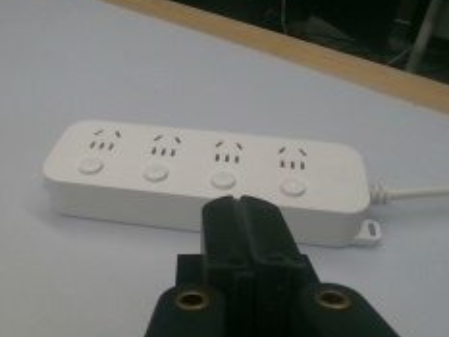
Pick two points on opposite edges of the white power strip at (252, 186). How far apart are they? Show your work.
Physical size ≈ 19.6 cm
Edge pixels: (44, 166), (368, 198)
Apparent size = √((368 − 44)² + (198 − 166)²) = 326 px
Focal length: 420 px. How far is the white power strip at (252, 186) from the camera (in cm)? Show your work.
Distance from the camera = focal length × physical size / apparent size = 420 × 19.6 / 326 = 25.3 cm
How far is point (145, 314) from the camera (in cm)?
22.4
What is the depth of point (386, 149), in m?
0.328
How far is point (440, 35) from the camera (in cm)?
144.2
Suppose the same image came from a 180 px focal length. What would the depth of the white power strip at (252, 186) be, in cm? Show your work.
Distance from the camera = focal length × physical size / apparent size = 180 × 19.6 / 326 = 10.8 cm
